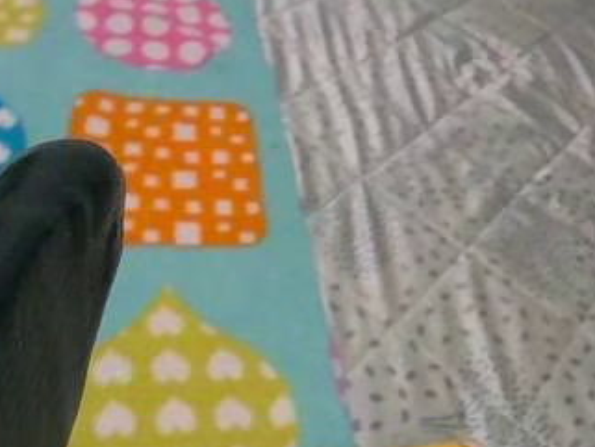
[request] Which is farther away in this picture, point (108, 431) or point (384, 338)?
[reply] Point (384, 338).
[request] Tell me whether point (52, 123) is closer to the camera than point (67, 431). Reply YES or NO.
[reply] NO.
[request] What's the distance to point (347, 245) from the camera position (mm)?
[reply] 523 mm.
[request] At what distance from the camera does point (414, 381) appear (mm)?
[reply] 468 mm.
